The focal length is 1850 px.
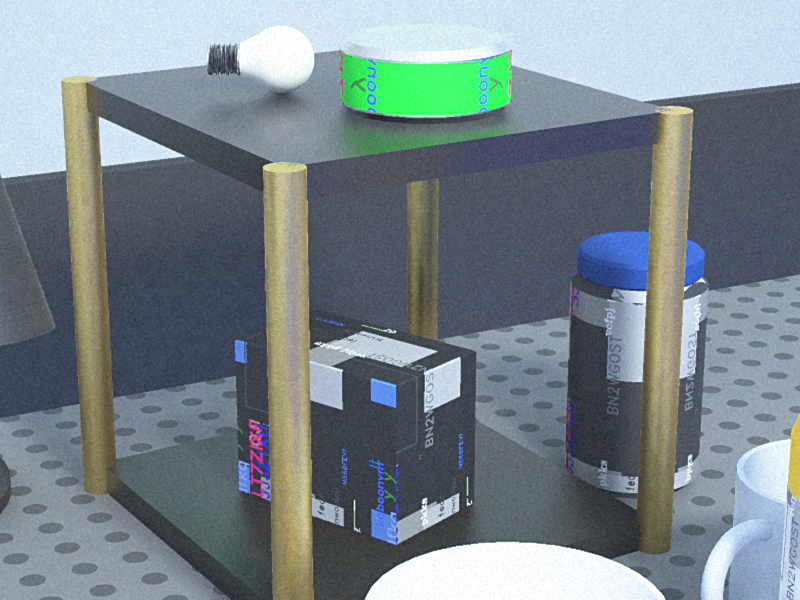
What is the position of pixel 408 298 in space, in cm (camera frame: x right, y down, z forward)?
(0.5, -0.1, 114.5)

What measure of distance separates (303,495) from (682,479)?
28.9cm

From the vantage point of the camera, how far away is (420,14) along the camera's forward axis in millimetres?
3795

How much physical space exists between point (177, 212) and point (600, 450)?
0.45 meters

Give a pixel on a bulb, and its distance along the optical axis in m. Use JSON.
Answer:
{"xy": [266, 59], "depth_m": 0.934}

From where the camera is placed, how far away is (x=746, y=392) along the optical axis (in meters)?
1.21

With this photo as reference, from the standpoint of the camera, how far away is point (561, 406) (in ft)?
3.88

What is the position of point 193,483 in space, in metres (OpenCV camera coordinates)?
(-0.115, 0.102, 1.029)

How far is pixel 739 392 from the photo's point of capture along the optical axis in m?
1.21

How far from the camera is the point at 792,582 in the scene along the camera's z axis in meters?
0.78

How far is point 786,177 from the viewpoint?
1.63 meters

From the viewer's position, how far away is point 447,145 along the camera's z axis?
847 mm

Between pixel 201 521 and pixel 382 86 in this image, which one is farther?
pixel 201 521

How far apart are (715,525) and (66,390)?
545mm

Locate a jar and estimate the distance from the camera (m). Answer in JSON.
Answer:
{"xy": [619, 362], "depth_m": 1.019}

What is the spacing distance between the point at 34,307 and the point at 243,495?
0.29 meters

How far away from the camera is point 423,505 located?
0.96 metres
